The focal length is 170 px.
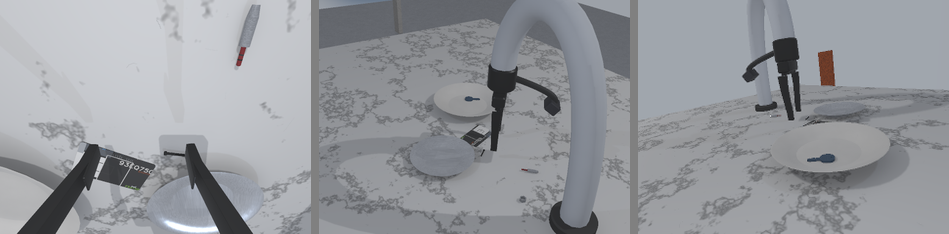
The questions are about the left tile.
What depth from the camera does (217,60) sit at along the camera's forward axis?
132 mm

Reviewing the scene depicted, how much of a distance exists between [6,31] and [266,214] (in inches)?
14.71

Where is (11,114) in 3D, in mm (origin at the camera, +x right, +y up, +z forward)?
(-131, 2, 158)

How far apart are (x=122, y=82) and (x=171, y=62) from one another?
0.043m

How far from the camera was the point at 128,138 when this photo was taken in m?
0.175

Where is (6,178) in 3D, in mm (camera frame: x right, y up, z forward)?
(-174, -72, 202)

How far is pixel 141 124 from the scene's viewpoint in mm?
165

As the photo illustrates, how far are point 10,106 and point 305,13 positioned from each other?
9.47 inches

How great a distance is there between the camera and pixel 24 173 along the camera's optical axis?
0.204 meters

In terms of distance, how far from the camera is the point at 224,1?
0.366ft

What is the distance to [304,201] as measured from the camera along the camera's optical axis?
243 millimetres

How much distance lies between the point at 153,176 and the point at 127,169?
3.4 centimetres

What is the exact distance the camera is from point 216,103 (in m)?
0.152

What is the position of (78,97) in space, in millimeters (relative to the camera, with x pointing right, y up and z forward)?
(-67, 17, 149)

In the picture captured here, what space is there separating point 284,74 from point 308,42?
25 mm

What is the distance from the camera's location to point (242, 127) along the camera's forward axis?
168 millimetres

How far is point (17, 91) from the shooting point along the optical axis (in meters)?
0.146

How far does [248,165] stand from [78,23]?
217 millimetres
